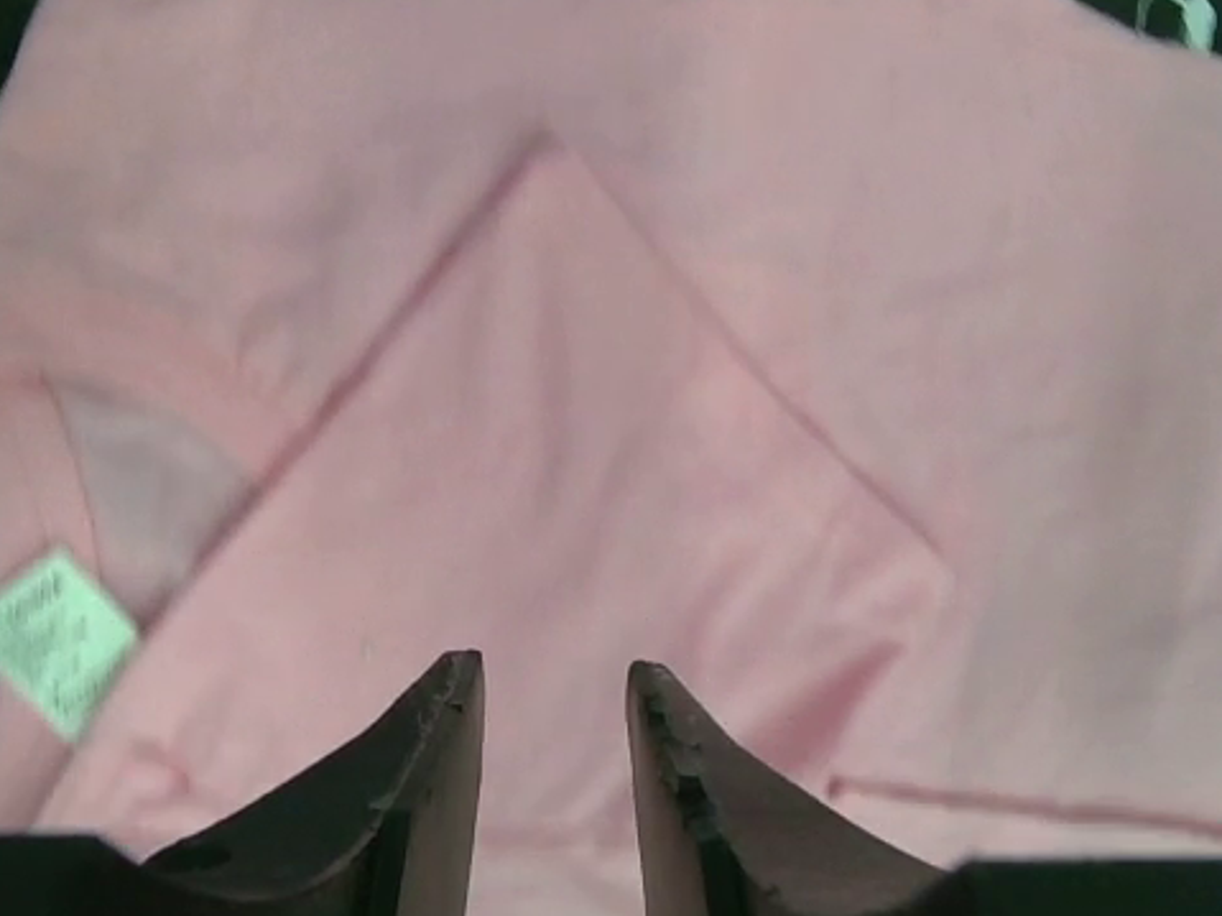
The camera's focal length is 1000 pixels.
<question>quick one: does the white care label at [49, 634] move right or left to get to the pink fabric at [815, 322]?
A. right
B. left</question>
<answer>A</answer>
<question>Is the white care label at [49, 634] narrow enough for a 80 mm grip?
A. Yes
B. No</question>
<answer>A</answer>
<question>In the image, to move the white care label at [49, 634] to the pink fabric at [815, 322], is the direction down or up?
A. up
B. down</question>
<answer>A</answer>
